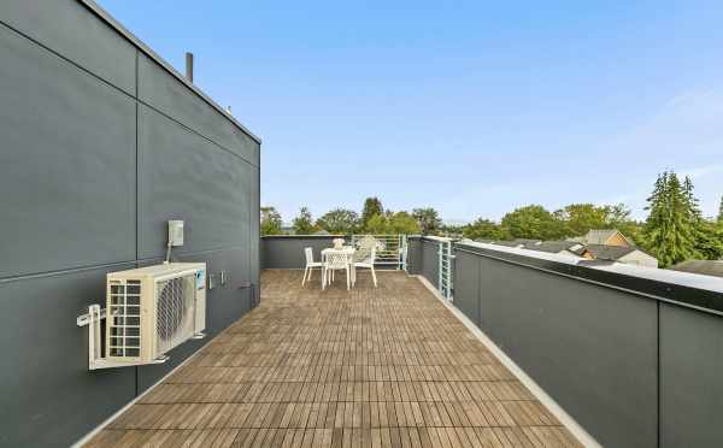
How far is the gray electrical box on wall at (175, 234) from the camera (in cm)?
238.7
